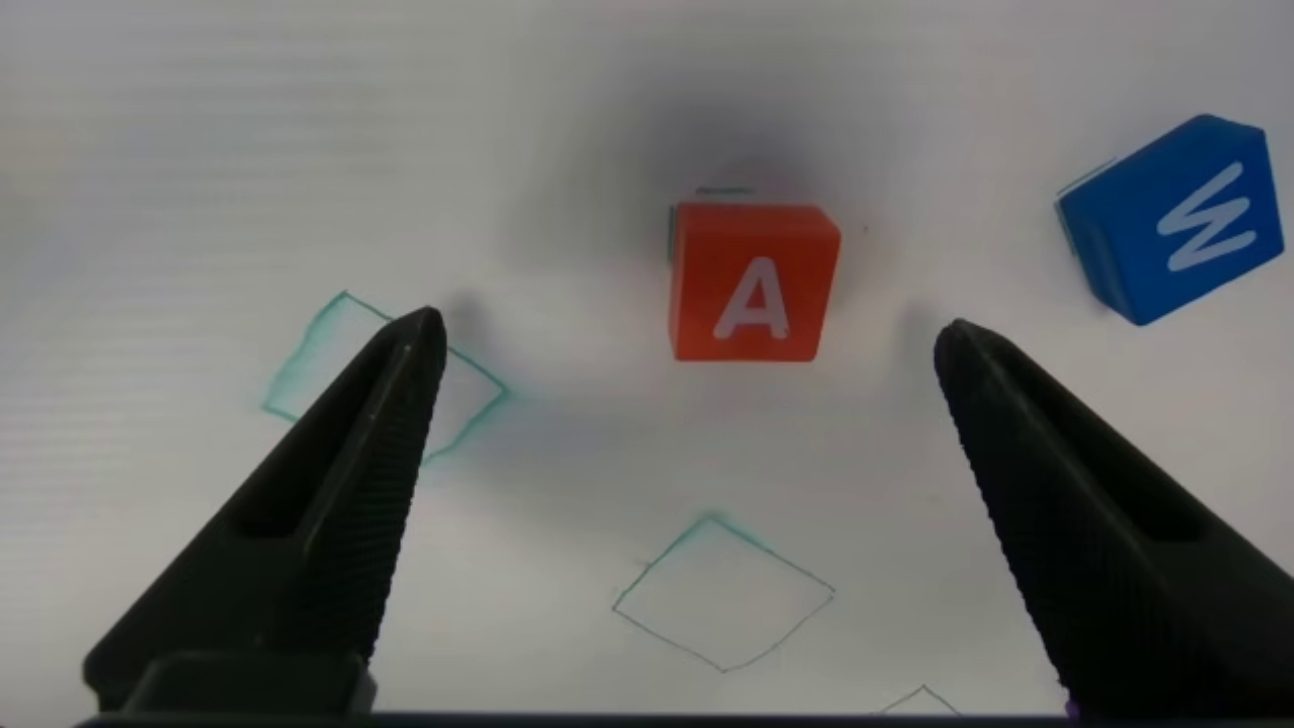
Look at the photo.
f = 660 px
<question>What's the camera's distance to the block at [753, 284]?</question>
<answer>Depth: 12.5 centimeters.</answer>
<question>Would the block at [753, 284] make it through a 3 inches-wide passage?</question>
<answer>yes</answer>
